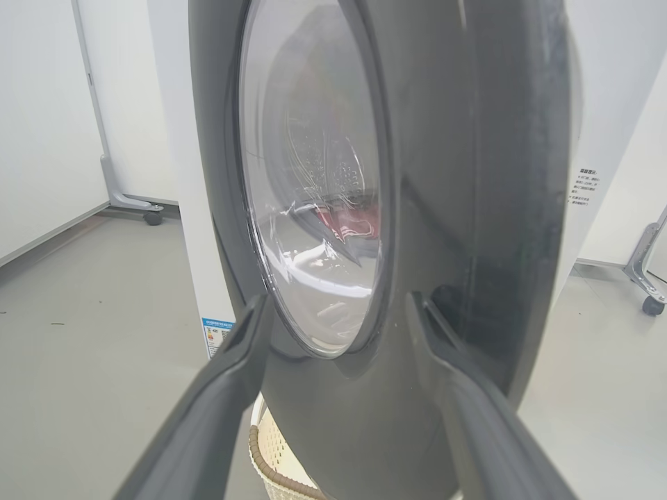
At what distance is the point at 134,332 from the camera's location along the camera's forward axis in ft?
2.134

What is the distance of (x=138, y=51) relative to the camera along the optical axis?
802mm

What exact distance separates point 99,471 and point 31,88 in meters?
0.779

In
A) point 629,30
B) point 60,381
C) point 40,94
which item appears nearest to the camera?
point 629,30

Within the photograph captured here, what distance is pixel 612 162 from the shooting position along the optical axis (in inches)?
15.06

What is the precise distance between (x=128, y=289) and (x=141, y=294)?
36 millimetres

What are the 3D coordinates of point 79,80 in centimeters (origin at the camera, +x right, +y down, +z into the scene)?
(-61.2, -41.0, 81.6)

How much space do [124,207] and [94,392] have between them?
0.633 meters

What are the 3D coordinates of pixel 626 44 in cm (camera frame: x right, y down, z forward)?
(28.8, -20.4, 32.7)

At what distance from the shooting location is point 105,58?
2.679 ft

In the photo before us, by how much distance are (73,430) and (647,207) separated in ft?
4.367

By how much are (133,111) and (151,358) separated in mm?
639

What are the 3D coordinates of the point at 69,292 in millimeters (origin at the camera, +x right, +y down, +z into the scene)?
(-555, 90, 702)

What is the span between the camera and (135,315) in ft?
2.255

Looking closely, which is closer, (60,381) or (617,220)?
(60,381)

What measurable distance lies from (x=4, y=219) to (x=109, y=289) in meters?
0.281

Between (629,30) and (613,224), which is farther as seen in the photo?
(613,224)

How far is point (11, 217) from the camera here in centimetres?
74.2

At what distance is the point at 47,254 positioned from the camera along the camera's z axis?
0.794 meters

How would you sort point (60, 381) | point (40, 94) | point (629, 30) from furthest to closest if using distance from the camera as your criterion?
1. point (40, 94)
2. point (60, 381)
3. point (629, 30)

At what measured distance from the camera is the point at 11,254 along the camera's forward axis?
0.749 metres

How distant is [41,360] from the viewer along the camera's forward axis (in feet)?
1.837

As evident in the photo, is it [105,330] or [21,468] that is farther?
[105,330]
